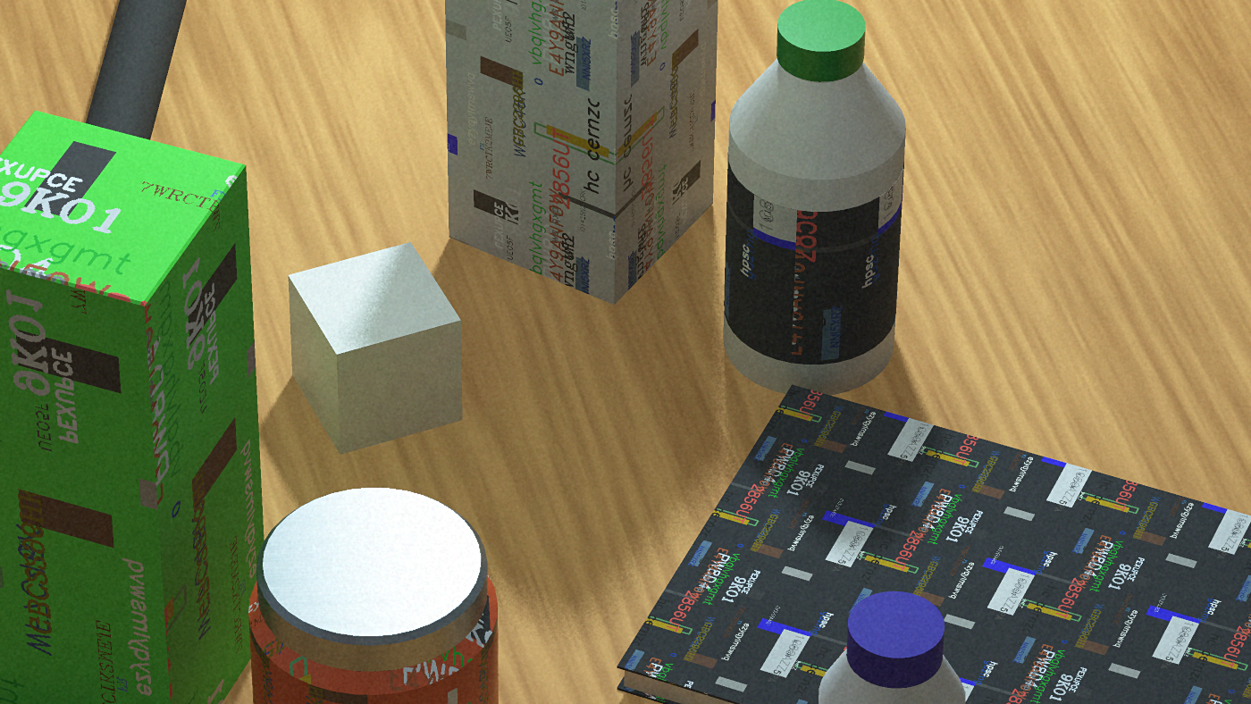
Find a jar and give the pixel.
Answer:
(373, 605)

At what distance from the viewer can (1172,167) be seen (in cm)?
199.0

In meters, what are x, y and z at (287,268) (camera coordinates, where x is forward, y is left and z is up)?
(1.941, 0.123, 0.030)

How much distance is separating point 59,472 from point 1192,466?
42.0cm

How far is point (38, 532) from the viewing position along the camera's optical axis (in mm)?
1695

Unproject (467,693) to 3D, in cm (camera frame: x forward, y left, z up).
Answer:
(165.8, 4.9, -10.6)

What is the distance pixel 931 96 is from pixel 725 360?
0.567 feet

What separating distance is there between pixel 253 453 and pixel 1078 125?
1.361 feet

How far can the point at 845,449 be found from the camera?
72.92 inches

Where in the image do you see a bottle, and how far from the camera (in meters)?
(814, 210), 1.834 meters

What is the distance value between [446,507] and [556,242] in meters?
0.267

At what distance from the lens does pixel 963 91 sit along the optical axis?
79.66 inches

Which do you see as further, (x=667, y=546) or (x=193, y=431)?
(x=667, y=546)

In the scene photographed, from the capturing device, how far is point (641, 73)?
1875mm

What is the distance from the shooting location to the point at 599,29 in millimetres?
1849

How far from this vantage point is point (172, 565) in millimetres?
1692

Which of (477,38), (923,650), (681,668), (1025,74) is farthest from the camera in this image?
(1025,74)

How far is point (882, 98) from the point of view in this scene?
1838mm

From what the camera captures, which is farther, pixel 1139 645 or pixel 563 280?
pixel 563 280
